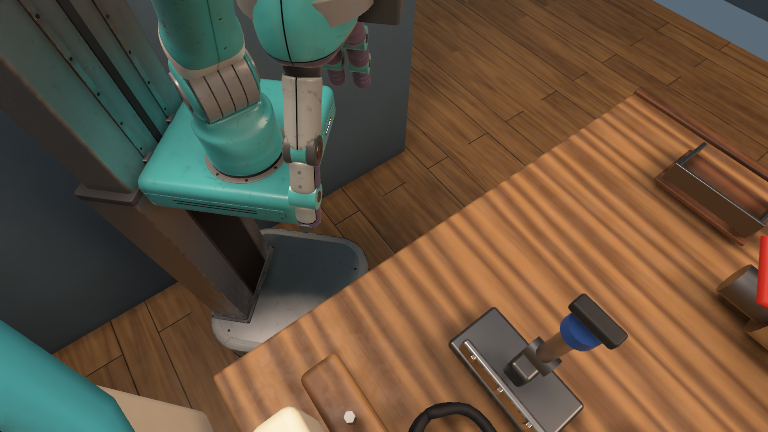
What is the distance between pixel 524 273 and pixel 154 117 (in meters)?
0.78

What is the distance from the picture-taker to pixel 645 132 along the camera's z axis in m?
1.04

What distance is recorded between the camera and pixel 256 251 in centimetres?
126.1

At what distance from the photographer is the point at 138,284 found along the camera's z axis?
57.40 inches

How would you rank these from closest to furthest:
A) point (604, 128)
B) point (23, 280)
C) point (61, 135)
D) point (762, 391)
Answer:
1. point (61, 135)
2. point (762, 391)
3. point (604, 128)
4. point (23, 280)

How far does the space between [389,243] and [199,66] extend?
1.26 meters

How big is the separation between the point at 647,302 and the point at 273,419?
2.476ft

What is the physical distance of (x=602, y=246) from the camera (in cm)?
87.2

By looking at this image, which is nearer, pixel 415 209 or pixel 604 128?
pixel 604 128

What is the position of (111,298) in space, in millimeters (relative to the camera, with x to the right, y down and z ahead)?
(-974, 295, 1424)

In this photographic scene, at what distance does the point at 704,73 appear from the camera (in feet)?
7.36

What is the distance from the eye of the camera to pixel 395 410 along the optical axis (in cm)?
70.3

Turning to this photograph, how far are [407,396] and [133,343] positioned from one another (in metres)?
1.23

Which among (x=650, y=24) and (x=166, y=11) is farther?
(x=650, y=24)

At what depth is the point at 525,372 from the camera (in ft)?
2.04

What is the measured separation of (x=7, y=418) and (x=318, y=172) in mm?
212

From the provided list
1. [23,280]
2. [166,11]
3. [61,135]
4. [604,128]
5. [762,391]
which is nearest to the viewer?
[166,11]

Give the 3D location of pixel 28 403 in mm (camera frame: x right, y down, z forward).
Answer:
(-195, 103, 218)

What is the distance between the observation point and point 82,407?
24.6cm

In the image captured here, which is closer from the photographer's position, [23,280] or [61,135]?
[61,135]

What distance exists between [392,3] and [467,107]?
2025 millimetres

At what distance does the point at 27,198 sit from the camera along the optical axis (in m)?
0.99

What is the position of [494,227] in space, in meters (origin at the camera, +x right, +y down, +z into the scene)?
(0.248, 0.026, 0.895)
